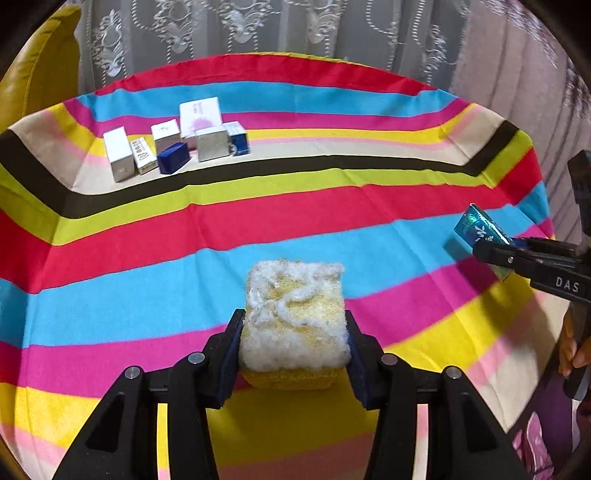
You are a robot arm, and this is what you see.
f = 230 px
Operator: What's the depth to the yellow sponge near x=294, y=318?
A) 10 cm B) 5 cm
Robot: A
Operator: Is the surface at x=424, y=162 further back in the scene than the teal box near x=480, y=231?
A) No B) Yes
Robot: B
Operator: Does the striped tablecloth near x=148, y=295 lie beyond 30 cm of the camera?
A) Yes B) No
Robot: B
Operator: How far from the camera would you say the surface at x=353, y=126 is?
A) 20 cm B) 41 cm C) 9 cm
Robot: B
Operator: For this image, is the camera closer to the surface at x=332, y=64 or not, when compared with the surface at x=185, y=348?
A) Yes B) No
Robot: B
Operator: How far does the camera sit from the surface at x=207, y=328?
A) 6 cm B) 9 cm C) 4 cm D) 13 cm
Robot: D
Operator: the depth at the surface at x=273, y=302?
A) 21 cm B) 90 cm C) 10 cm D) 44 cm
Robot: C
